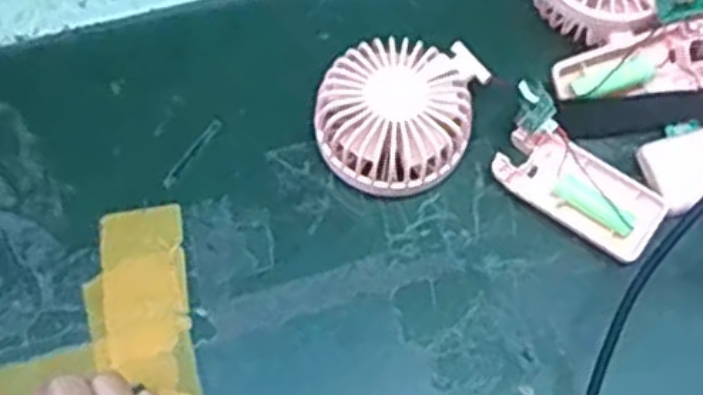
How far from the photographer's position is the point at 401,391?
0.475 metres

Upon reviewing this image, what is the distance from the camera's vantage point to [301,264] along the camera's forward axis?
1.651ft

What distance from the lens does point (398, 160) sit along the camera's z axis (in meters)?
0.496

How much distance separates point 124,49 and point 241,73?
0.075 metres

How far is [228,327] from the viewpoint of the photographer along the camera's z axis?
1.595 ft

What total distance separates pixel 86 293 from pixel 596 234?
0.283 metres

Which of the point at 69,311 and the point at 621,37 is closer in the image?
the point at 69,311

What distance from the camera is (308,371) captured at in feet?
1.566

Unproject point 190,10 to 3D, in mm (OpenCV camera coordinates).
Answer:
(-102, -118, 572)

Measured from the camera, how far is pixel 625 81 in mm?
532

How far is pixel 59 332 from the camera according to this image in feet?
1.585

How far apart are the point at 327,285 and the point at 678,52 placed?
0.817ft

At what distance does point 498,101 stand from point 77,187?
0.831ft

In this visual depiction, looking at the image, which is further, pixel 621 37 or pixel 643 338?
pixel 621 37

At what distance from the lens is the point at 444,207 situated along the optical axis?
51.9cm

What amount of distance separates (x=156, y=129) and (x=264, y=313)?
0.133m

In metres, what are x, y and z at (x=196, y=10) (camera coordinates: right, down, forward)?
(-0.098, -0.118, 0.572)

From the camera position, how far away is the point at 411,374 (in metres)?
0.478

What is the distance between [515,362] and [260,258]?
5.87 inches

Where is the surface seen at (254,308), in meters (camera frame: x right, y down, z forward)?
(-0.052, 0.060, 0.491)
